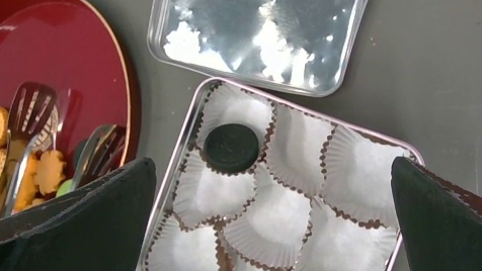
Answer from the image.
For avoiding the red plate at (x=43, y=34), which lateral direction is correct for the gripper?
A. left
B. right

B

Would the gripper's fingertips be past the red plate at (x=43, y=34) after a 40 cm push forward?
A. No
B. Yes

B

